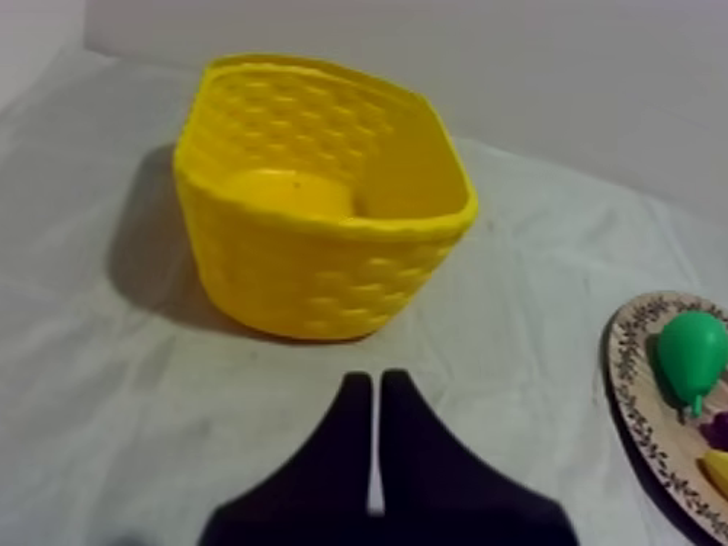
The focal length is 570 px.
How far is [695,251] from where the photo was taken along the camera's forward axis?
25.92 inches

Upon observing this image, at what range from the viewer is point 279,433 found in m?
0.317

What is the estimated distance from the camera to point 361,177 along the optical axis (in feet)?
1.712

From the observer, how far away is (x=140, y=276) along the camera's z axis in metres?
0.381

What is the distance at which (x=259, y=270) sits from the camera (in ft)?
1.062

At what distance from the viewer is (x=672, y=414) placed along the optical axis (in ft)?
1.342

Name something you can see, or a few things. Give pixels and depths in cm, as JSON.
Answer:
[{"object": "basket", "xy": [316, 190], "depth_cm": 51.6}]

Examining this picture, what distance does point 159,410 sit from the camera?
305 mm

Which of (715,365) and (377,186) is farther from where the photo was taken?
(377,186)

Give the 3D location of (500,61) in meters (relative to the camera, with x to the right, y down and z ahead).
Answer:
(0.167, -0.258, 0.639)

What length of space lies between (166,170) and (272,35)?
0.807ft

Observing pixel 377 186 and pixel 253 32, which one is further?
pixel 253 32

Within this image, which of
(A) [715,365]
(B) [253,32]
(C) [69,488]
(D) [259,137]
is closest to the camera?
(C) [69,488]

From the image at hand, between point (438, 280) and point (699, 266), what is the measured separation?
406 millimetres

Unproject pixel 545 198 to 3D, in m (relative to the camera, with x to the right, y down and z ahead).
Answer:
(0.214, -0.089, 0.637)

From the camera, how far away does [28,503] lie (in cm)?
23.5

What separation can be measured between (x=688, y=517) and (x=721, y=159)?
580 mm

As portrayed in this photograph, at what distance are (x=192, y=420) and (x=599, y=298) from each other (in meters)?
0.389
